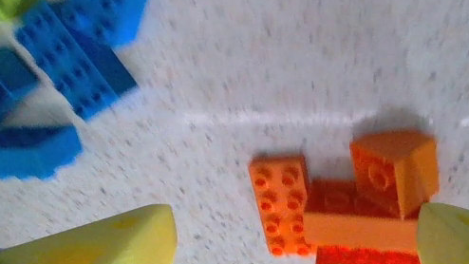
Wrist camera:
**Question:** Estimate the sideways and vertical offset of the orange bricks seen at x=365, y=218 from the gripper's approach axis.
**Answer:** Move 0.035 m right and 0.066 m down.

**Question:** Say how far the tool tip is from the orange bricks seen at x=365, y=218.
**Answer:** Distance is 0.099 m.

